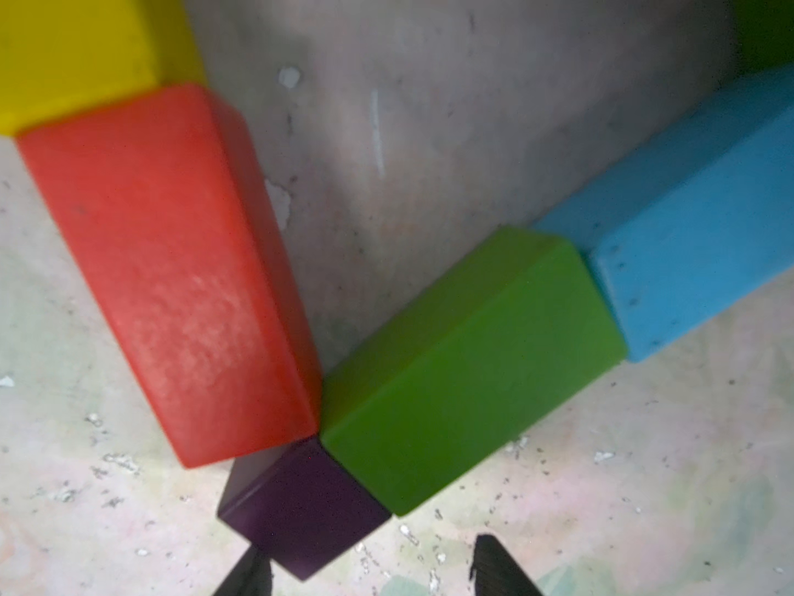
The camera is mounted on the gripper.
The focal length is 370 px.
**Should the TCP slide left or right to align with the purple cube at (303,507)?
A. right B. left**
B

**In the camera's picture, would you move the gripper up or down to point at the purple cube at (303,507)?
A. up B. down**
A

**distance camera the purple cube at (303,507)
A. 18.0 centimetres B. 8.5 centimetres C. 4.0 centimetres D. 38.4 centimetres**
B

